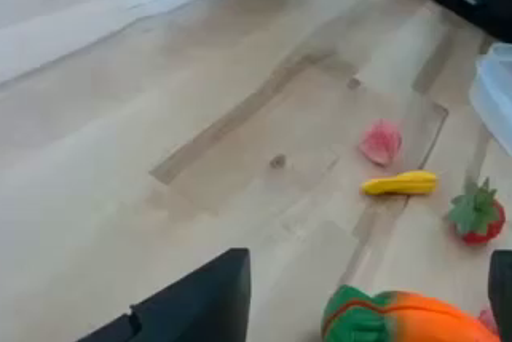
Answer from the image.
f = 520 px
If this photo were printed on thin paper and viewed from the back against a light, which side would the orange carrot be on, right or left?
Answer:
left
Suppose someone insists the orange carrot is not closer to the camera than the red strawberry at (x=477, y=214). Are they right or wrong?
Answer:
wrong
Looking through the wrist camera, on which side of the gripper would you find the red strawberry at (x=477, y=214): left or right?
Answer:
right
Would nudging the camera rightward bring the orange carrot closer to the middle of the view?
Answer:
yes
